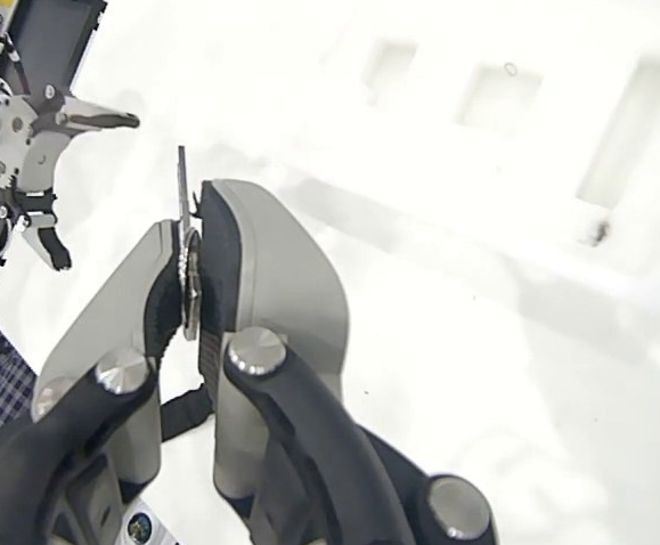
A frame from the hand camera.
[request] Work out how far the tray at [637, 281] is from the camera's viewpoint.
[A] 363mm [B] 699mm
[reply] [A] 363mm
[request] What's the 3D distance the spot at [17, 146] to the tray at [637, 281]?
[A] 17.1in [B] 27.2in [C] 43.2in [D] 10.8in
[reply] [A] 17.1in
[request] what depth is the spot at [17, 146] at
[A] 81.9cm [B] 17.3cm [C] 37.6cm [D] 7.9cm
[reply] [C] 37.6cm
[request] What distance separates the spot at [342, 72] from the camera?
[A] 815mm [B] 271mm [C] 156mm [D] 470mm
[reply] [D] 470mm
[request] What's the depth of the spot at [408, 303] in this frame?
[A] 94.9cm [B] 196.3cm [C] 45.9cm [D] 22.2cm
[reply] [C] 45.9cm
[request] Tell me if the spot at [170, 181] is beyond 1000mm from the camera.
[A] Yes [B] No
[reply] [B] No
